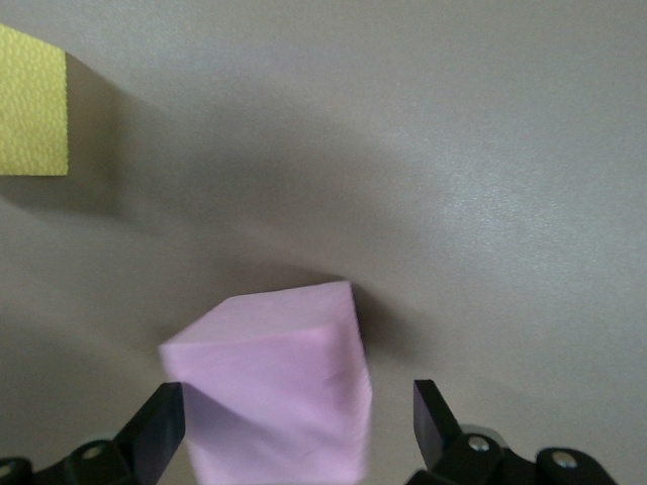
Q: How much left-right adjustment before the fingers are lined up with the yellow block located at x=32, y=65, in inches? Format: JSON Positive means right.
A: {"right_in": -4.7}
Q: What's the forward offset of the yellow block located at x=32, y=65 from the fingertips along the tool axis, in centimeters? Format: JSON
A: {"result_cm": 2.5}
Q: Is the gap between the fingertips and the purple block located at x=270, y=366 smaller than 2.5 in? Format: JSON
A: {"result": true}
